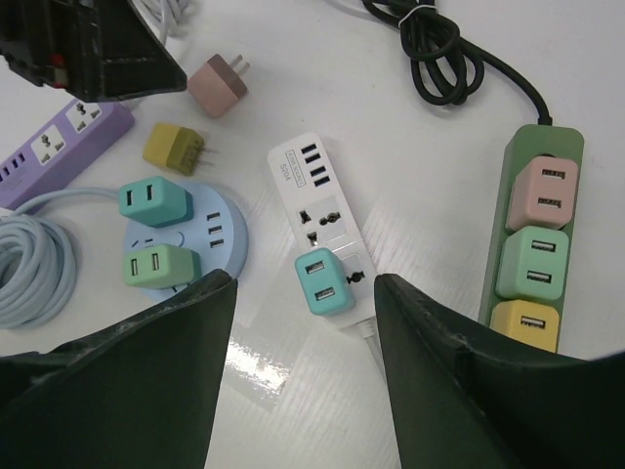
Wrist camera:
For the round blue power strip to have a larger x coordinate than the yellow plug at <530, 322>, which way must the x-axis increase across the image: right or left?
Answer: left
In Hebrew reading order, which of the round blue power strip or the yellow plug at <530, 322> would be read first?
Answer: the yellow plug
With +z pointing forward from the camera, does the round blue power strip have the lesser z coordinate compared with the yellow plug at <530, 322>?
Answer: no
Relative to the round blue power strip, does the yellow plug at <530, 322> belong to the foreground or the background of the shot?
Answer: the foreground
